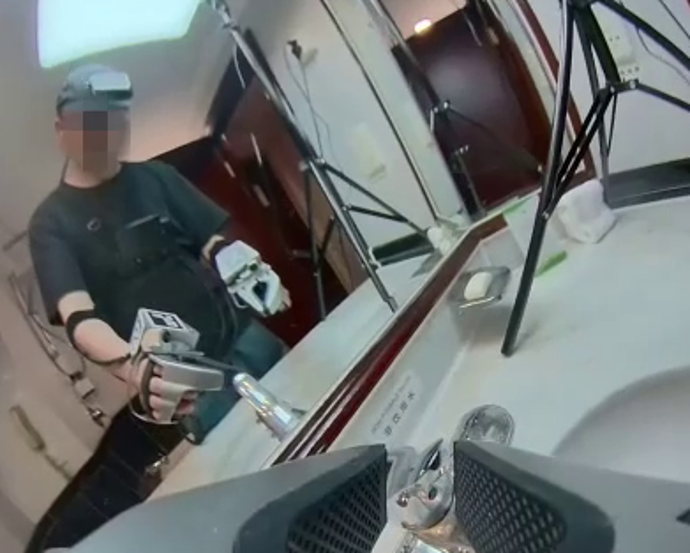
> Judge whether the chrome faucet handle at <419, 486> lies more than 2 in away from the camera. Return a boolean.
true
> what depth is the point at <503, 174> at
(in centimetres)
64.6 cm
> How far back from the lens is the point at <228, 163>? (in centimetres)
163.2 cm
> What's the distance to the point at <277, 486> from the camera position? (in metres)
0.070 m
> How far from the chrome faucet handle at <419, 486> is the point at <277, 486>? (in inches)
4.6 in
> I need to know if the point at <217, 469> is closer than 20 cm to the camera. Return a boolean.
false
